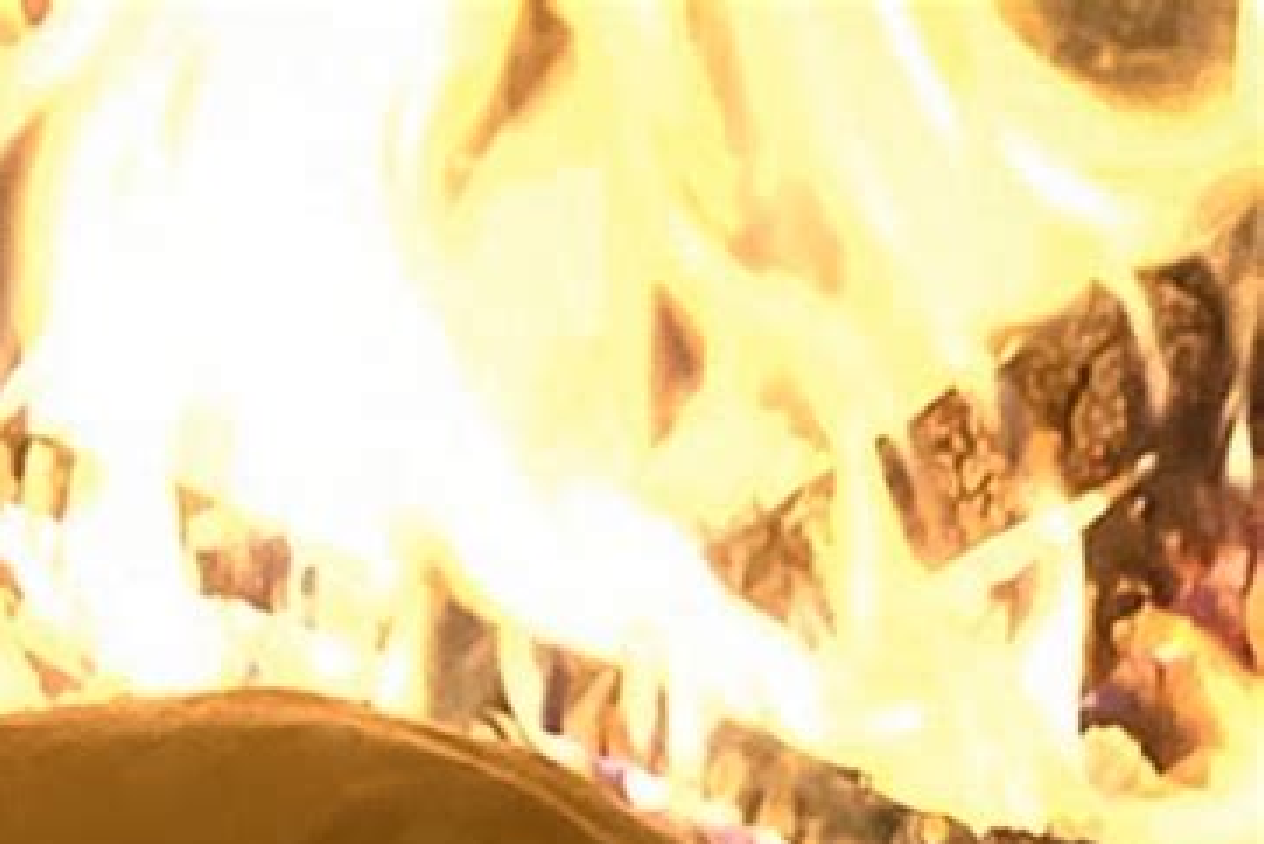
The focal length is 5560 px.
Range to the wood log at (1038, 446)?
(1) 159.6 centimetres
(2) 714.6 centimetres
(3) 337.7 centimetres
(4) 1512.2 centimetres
1
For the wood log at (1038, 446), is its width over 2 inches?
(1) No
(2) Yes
2
